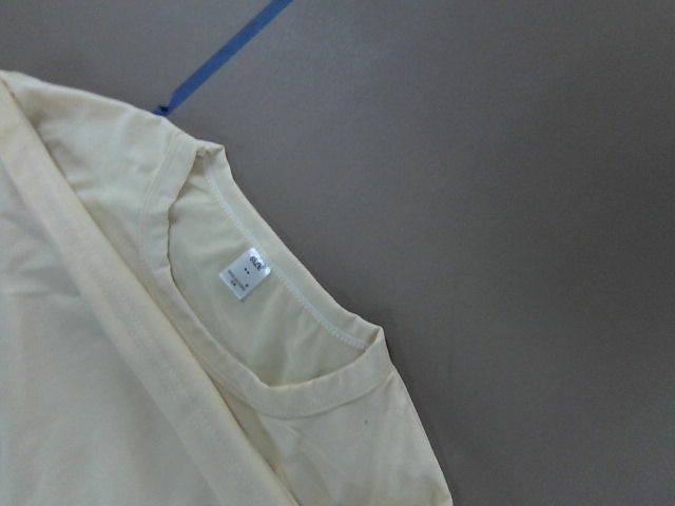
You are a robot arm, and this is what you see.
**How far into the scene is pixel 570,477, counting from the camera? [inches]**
9.7 inches

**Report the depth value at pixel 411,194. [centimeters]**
27.4 centimeters

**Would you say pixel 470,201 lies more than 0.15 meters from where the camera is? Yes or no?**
yes

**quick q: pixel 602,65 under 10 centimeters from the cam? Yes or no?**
no

